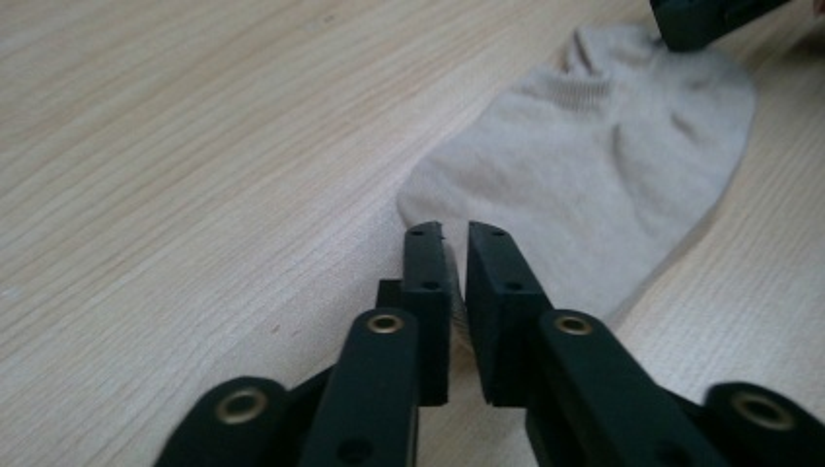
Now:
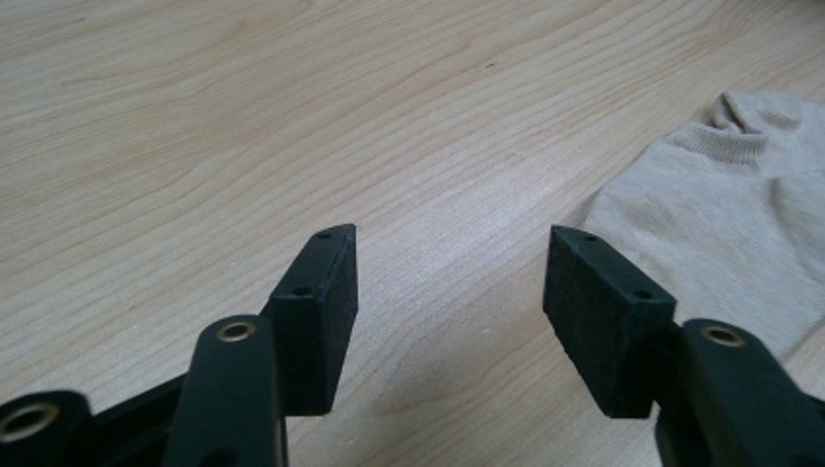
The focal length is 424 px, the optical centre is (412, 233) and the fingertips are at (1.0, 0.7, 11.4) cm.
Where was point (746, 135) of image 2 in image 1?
[589, 78]
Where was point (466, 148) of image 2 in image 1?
[294, 121]
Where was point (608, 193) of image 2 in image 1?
[432, 159]
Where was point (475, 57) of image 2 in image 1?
[313, 9]
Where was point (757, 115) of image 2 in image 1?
[606, 54]
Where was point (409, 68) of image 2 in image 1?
[237, 29]
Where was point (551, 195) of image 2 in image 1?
[385, 167]
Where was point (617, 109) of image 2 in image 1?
[468, 59]
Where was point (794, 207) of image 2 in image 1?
[632, 156]
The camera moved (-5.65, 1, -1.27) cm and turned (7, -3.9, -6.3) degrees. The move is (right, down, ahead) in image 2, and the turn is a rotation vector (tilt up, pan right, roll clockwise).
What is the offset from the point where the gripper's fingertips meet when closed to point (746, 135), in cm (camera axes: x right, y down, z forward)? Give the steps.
In image 1: (589, 78)
Lens distortion: small
Corrected for the turn = (589, 78) rotated by (-7, 3.9, 6.3) degrees = (630, 152)
Disparity in x = 630 - 746 = -116 px
Pixels from centre = 630 - 412 = 218 px
Depth = (focal length * move right - pixels from centre * move ahead) / disparity = (424 * (-5.65) - 218 * (-1.27)) / (-116) = (-2395.6 - (-276.86)) / (-116) = -2118.74 / (-116) = 18.3 cm
Right of the camera: about 14.6 cm
Down from the camera: about -4.3 cm
From the fingertips = (right, down, depth) - fingertips = (14.6, -4.3, 18.3) - (1.0, 0.7, 11.4) = (13.6, -5.0, 6.9) cm
Is that point where the fingertips would close? no
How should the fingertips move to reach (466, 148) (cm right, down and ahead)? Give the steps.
In image 1: (294, 121)
Lens distortion: small
Corrected for the turn = (294, 121) rotated by (-7, 3.9, 6.3) degrees = (337, 166)
Disparity in x = 337 - 466 = -129 px
Pixels from centre = 337 - 412 = -75 px
Depth = (focal length * move right - pixels from centre * move ahead) / disparity = (424 * (-5.65) - (-75) * (-1.27)) / (-129) = (-2395.6 - 95.25) / (-129) = -2490.85 / (-129) = 19.3 cm
Right of the camera = (x - centre x) * depth / focal length = (466 - 412) * 19.3 / 424 = 2.5 cm
Down from the camera = (y - centre y) * depth / focal length = (148 - 233) * 19.3 / 424 = -3.9 cm
From the fingertips = (right, down, depth) - fingertips = (2.5, -3.9, 19.3) - (1.0, 0.7, 11.4) = (1.5, -4.6, 7.9) cm
Is that point where the fingertips would close? no
